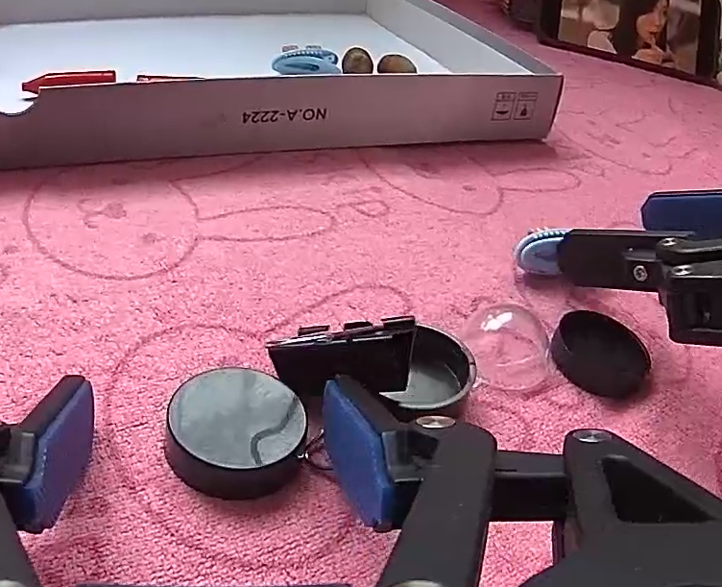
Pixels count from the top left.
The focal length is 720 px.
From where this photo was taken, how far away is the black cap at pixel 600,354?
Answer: ~0.223 metres
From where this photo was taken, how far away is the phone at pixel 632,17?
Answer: ~0.538 metres
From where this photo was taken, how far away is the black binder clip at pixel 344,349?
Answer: ~0.170 metres
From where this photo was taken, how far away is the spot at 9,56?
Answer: ~0.354 metres
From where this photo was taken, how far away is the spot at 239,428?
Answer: ~0.160 metres
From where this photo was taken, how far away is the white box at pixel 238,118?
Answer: ~0.284 metres
